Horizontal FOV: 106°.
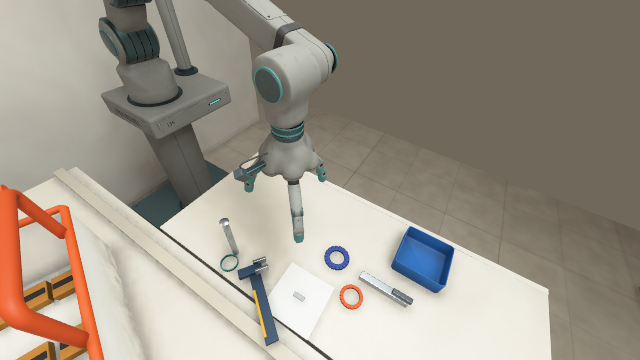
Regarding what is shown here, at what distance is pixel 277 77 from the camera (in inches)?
13.00

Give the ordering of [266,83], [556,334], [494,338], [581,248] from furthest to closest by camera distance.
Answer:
[581,248] > [556,334] > [494,338] > [266,83]

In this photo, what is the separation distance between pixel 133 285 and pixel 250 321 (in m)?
0.311

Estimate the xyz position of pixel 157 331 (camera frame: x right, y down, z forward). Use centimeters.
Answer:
(-35.5, 33.1, 53.4)

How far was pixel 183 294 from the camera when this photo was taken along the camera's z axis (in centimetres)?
58.9

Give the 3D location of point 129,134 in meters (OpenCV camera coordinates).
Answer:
(-1.121, -0.268, 1.436)

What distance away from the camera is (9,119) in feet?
3.328

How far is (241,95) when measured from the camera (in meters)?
2.058

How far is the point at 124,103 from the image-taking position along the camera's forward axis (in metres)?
0.811

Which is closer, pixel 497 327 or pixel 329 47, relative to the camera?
pixel 329 47

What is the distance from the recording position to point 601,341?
4.033ft

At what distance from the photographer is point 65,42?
41.66 inches

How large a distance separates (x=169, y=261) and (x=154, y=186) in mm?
1357

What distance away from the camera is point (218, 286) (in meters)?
0.607

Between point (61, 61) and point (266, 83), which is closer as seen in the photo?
point (266, 83)

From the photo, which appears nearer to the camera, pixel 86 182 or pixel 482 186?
pixel 86 182

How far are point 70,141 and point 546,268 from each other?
273.9 centimetres

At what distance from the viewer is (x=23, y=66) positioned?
98.7cm

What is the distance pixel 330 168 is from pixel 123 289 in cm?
154.4

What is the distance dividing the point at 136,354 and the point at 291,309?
0.305 m

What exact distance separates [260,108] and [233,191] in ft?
6.289

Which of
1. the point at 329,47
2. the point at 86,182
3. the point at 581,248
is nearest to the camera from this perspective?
the point at 329,47

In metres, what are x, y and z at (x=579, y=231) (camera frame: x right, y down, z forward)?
(1.808, 0.359, 1.699)
